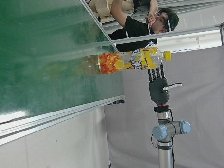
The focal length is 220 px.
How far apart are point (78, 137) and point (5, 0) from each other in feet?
2.872

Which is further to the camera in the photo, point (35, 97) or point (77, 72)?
point (77, 72)

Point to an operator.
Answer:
(141, 20)

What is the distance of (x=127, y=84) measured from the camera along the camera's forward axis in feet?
5.562

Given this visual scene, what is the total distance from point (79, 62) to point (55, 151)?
0.432m

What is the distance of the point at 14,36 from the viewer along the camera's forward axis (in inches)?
9.05

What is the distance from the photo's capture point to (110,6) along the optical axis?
210.2cm

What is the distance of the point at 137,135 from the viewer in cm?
168.9

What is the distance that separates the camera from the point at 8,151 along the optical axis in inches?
20.56

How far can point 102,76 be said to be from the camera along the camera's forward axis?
0.749 metres

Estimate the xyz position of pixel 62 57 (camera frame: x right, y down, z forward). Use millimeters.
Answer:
(-83, -44, 372)

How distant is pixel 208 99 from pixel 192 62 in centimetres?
27.7

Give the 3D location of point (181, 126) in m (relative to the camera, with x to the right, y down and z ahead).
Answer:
(0.366, 0.227, 1.218)

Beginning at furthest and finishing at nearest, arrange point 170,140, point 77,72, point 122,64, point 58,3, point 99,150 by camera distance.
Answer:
point 99,150 → point 170,140 → point 122,64 → point 77,72 → point 58,3

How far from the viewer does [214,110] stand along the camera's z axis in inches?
63.43

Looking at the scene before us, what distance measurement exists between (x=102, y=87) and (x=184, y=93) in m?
1.057

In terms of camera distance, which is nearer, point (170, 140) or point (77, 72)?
point (77, 72)

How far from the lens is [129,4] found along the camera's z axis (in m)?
2.183
